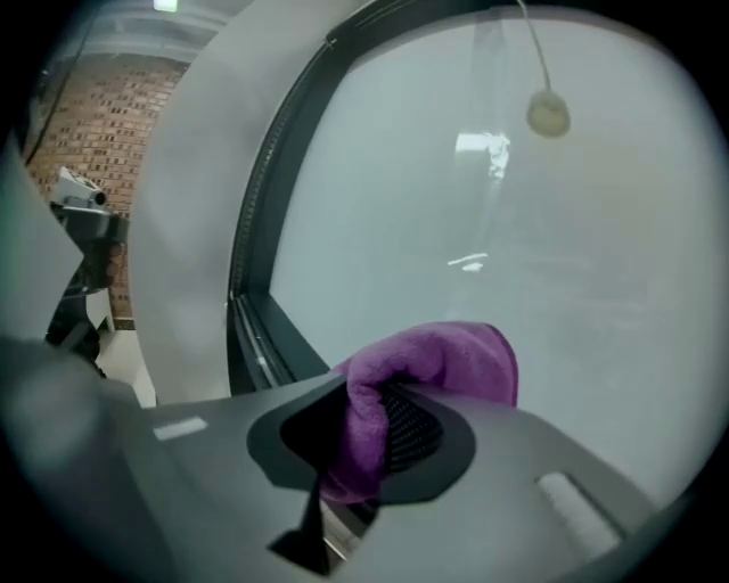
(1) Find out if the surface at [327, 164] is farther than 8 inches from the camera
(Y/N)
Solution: Y
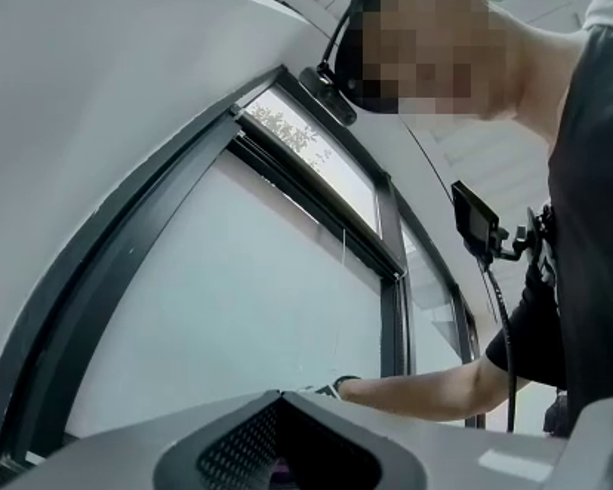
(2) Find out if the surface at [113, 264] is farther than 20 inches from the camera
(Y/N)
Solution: N
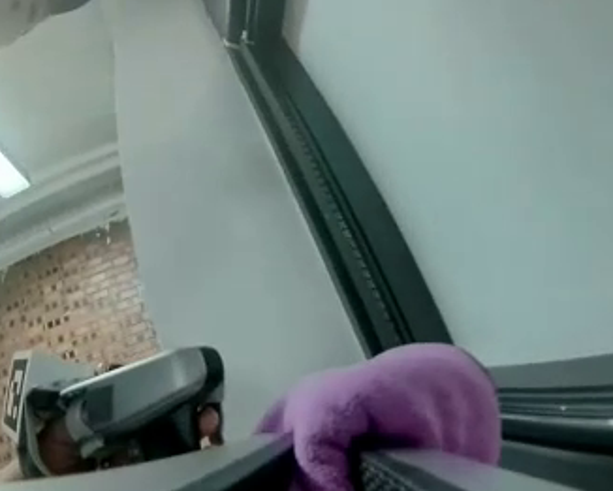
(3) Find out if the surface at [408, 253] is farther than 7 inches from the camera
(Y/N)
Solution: Y
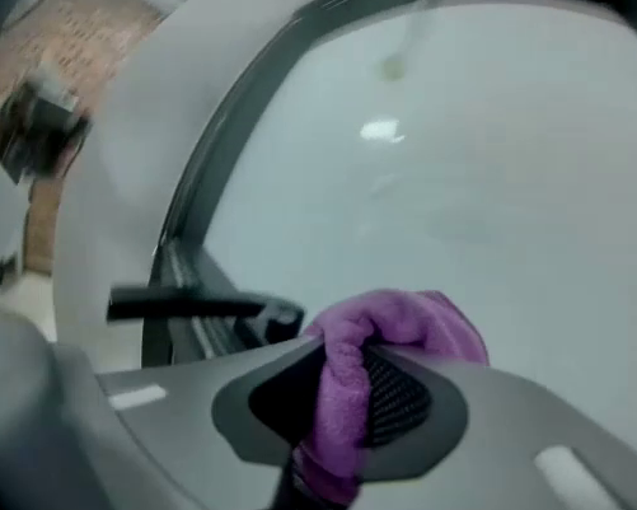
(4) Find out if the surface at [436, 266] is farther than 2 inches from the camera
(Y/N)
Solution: Y
